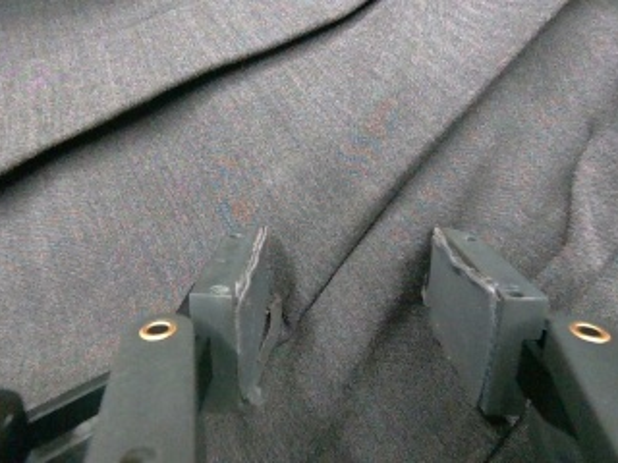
Query: What is the depth value of the garment at (192, 145) in inches?
Result: 5.7 inches
Query: Which is nearer in depth, pixel (294, 299) or pixel (477, 361)?
Result: Pixel (477, 361)
Query: how far away is pixel (180, 218) from the camera in this shot
I need it in inches.
Result: 5.0 inches
